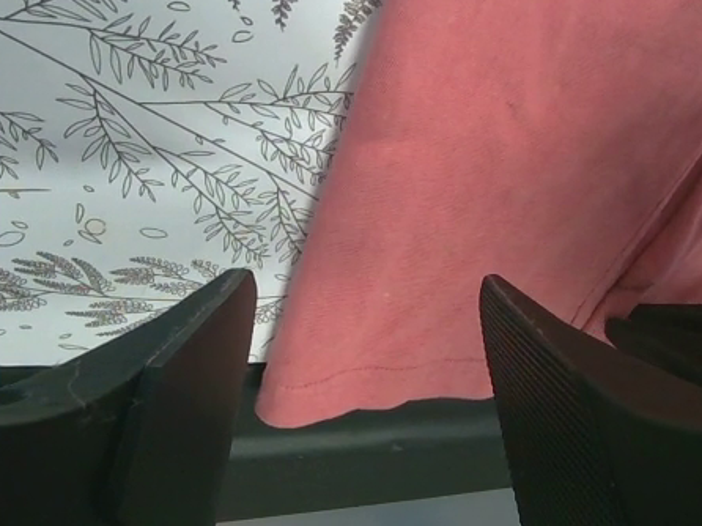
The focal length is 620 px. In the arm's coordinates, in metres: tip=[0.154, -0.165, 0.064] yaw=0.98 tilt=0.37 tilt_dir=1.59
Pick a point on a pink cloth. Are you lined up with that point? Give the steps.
Pink cloth: at (619, 109)
Where the gripper would land: (312, 167)
Gap right in the picture ~ 0.104 m
Gap up in the picture ~ 0.006 m
Picture right, in the arm's axes = (cos(yaw), sin(yaw)) = (cos(0.98), sin(0.98)) = (0.557, 0.830)
Picture up, in the arm's axes = (-sin(yaw), cos(yaw)) = (-0.830, 0.557)
Move = gap right * picture right + gap up * picture up = 0.104 * (0.557, 0.830) + 0.006 * (-0.830, 0.557) = (0.053, 0.090) m
Goal = tip + move = (0.154, -0.165) + (0.053, 0.090) = (0.207, -0.075) m
Length of the move = sqrt(0.053**2 + 0.090**2) = 0.104 m
Lined up (within 0.02 m)? 0.104 >= 0.02, so no
